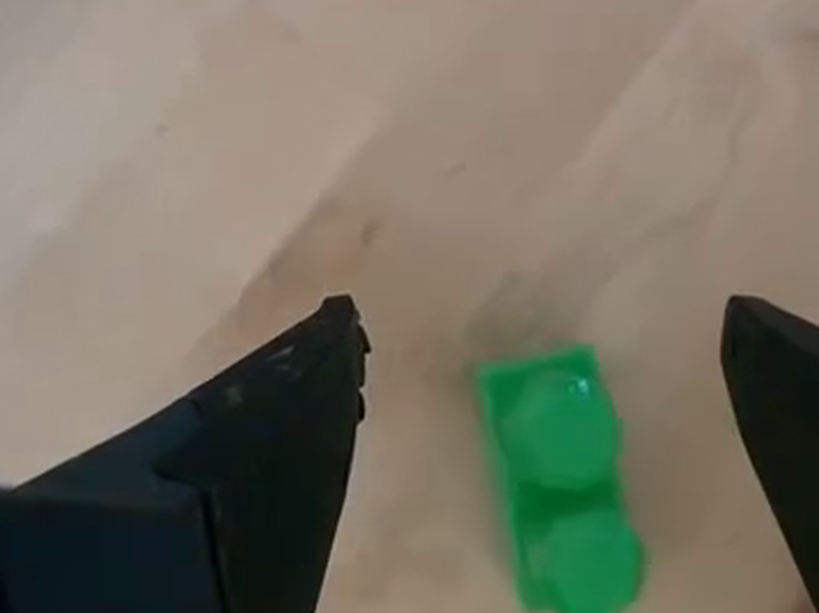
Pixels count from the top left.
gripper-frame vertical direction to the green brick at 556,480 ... down
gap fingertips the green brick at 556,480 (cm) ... 8
